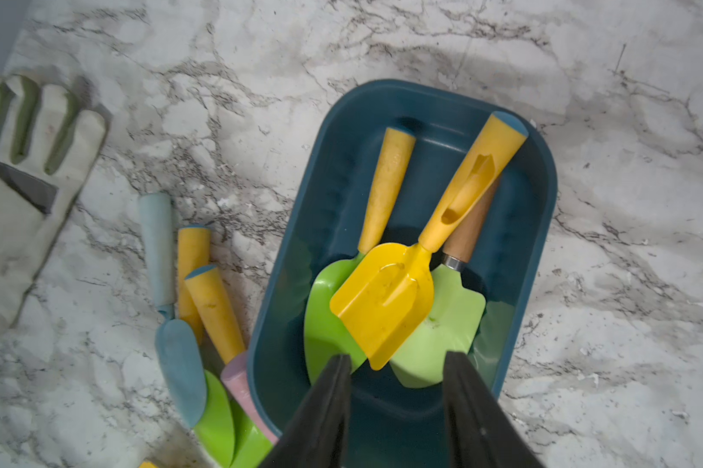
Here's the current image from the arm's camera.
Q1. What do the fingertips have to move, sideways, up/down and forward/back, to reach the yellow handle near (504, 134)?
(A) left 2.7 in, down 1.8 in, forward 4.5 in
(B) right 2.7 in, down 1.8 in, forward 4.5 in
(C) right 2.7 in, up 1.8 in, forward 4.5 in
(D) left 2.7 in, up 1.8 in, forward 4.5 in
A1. C

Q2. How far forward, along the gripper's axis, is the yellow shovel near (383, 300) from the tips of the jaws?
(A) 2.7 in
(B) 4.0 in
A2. B

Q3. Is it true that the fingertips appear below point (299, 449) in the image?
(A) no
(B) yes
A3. A

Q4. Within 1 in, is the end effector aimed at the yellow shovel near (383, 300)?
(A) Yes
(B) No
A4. B

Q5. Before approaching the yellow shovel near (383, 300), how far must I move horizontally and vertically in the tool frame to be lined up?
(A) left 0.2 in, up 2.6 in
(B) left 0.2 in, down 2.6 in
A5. B

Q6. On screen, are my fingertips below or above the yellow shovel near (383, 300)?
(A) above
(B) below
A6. B

